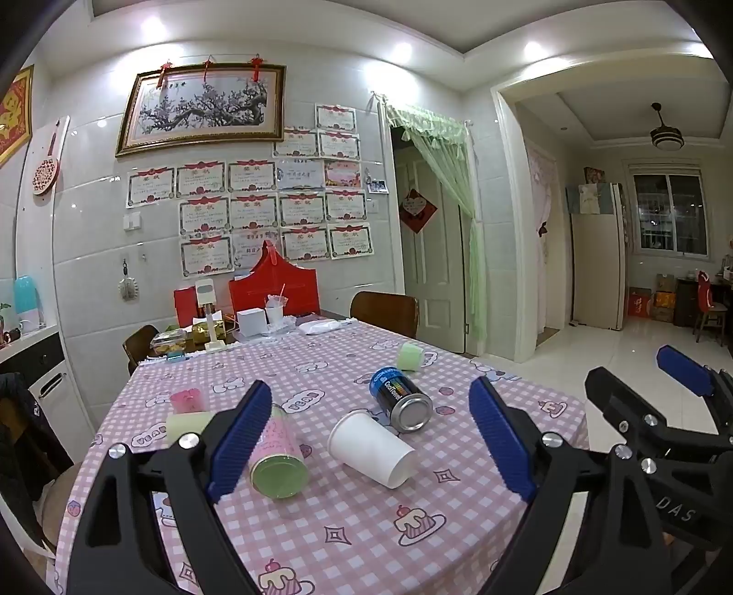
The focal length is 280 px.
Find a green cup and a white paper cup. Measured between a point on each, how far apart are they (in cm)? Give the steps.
Green cup: pixel (411, 356), depth: about 57.1 cm
White paper cup: pixel (372, 447), depth: about 28.0 cm
Offset in the image plane: about 9.8 cm
Depth offset = 57.1 - 28.0 = 29.1 cm
Straight-line distance = sqrt(offset in the image plane^2 + depth offset^2) = sqrt(9.8^2 + 29.1^2) = 30.7 cm
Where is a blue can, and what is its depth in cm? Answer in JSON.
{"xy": [401, 399], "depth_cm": 36.4}
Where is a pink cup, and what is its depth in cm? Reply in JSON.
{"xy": [188, 401], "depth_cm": 36.5}
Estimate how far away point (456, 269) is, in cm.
238.8
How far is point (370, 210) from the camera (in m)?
1.669
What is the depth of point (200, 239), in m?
1.191
